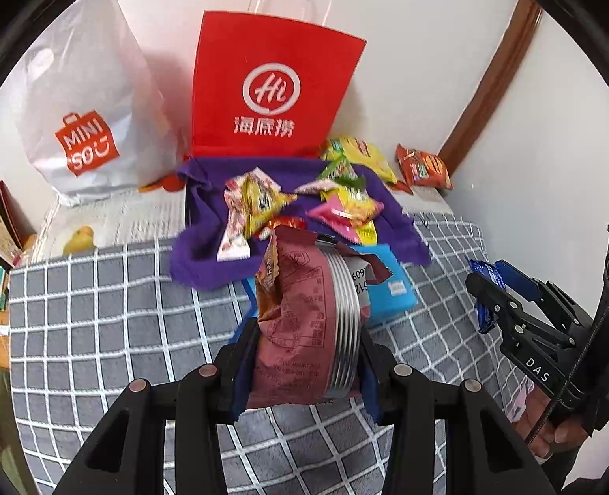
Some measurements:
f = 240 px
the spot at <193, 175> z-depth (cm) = 31
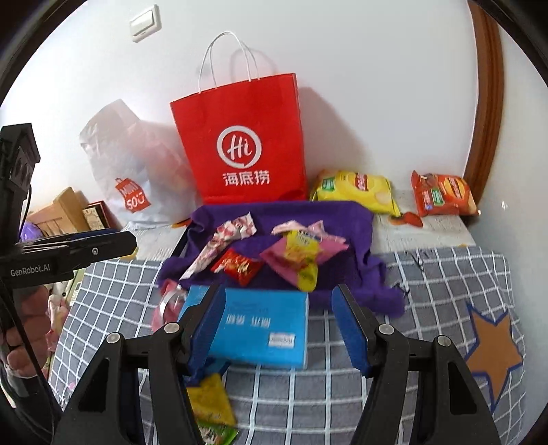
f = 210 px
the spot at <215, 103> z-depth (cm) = 29
